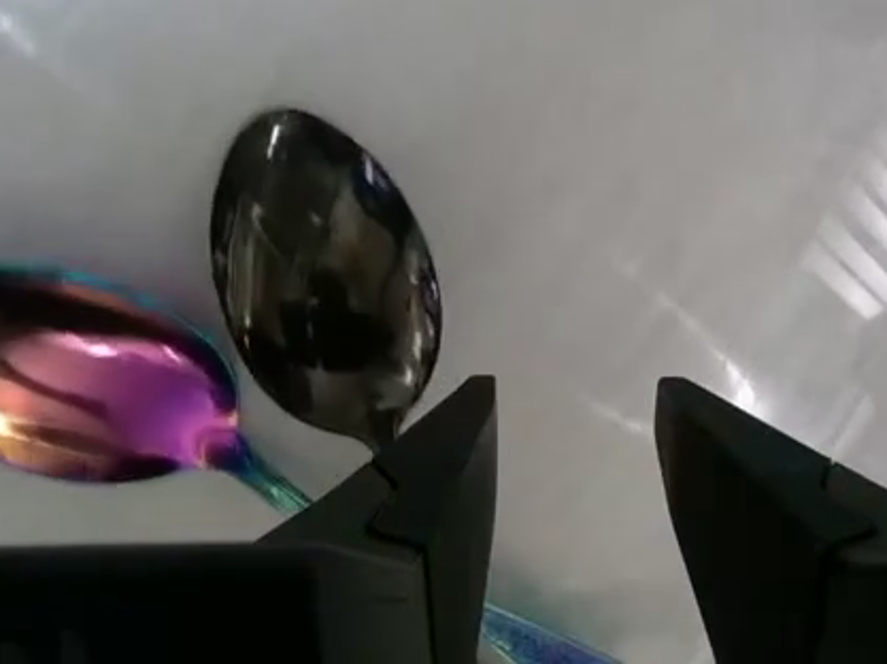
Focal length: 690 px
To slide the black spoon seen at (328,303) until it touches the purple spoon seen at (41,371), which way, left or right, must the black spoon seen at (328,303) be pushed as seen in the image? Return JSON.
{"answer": "left"}

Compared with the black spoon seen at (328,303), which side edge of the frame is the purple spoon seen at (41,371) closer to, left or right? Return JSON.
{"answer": "left"}

